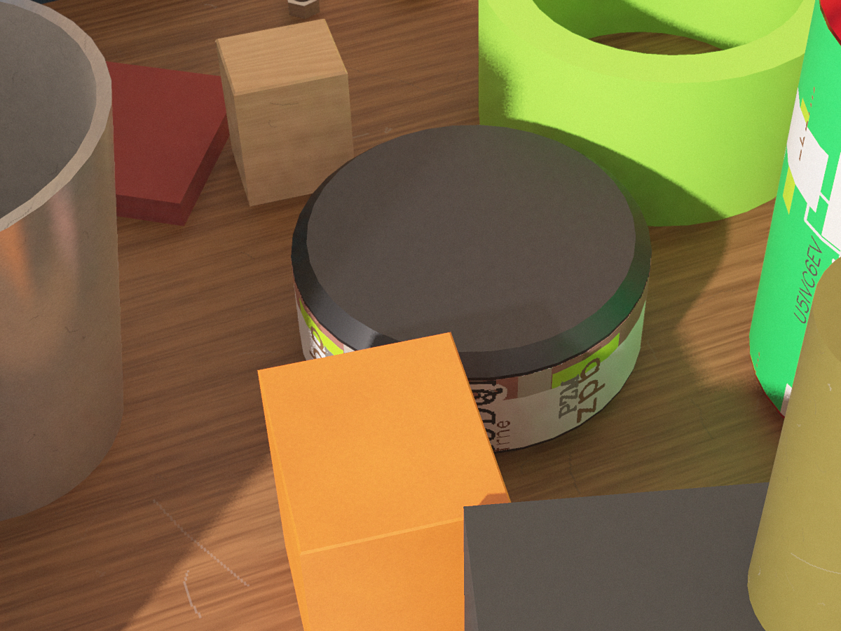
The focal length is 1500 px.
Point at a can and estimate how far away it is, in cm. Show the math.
Position in the image: (482, 270)
Edges: (314, 192), (638, 353)
Span in pixels = √((638 - 314)² + (353 - 192)²) = 362 px
Real span ≈ 8.7 cm
Distance = focal length × real span / span in pixels = 1500 × 8.7 / 362 = 36.0 cm
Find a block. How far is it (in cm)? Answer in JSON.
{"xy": [286, 109], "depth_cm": 39.0}
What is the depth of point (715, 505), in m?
0.259
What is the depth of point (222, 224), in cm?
40.7
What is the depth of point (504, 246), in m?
0.347
